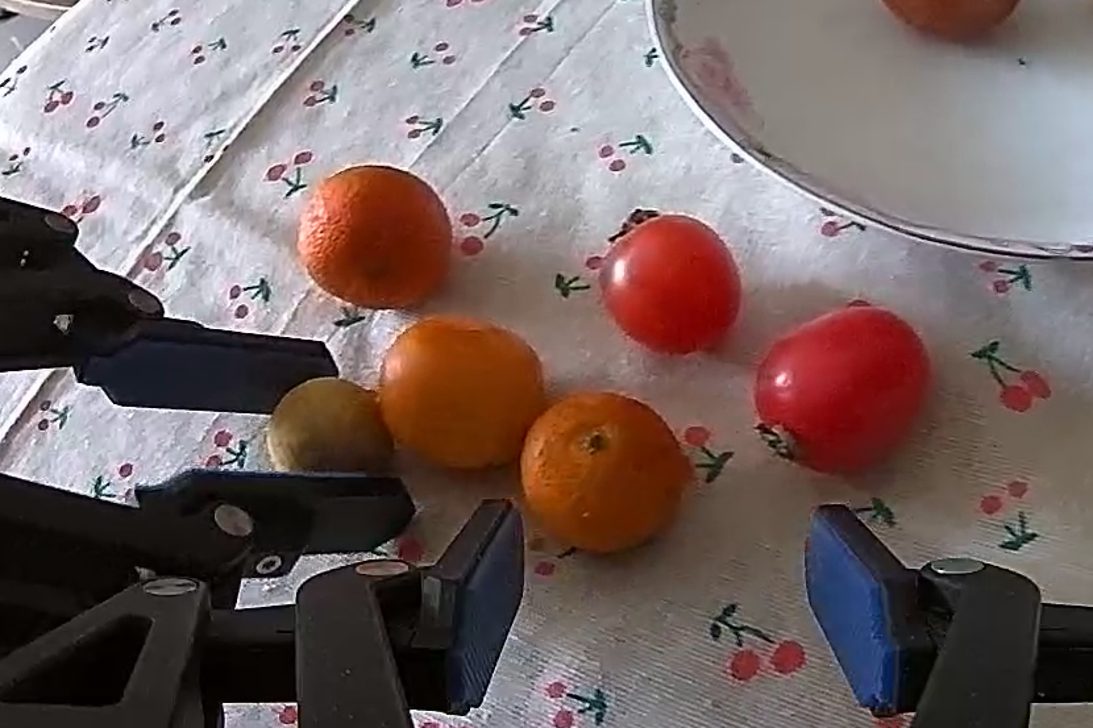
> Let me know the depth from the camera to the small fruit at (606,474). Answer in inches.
6.9 in
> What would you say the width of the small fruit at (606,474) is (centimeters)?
3.2 cm
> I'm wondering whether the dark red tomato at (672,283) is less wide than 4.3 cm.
yes
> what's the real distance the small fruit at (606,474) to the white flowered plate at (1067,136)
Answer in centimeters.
13.9 cm
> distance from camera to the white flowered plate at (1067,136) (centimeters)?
22.4 cm
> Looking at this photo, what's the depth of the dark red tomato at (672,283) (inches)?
7.8 in
